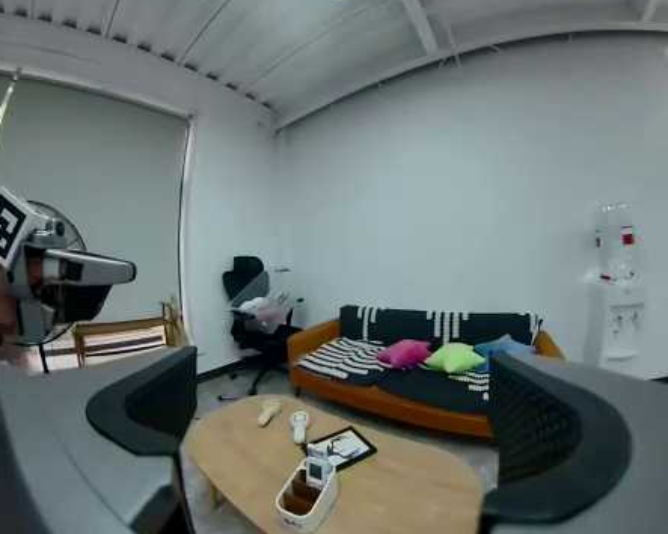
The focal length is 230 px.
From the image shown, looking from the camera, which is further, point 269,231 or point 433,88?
point 269,231

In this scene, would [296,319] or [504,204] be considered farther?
[296,319]

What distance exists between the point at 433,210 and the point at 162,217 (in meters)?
2.301

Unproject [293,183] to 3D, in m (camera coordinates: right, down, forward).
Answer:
(-0.462, -0.941, 2.446)

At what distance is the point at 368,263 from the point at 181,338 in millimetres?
1700

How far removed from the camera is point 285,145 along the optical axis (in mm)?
2528

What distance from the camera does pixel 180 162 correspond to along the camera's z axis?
1.813m

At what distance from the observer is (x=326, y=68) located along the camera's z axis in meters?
1.711

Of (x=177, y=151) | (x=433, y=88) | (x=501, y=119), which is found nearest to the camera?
(x=501, y=119)

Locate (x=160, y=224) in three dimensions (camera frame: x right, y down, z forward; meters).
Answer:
(-1.541, -0.353, 1.721)

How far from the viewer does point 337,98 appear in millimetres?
1922

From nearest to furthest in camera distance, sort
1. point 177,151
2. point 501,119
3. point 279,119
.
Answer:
point 501,119, point 177,151, point 279,119

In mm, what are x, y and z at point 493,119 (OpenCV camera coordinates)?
(1188, -1060, 1277)

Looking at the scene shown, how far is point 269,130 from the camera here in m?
2.398

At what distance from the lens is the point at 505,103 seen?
120.0 centimetres

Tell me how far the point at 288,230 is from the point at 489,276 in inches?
77.99

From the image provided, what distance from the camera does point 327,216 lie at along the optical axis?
2.200m

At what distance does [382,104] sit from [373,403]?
235.6 cm

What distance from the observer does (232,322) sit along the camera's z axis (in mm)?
2109

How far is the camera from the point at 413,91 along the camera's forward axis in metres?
1.606

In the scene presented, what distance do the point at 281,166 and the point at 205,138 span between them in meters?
0.949

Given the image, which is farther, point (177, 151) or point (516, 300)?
point (177, 151)

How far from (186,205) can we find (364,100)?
1.968m
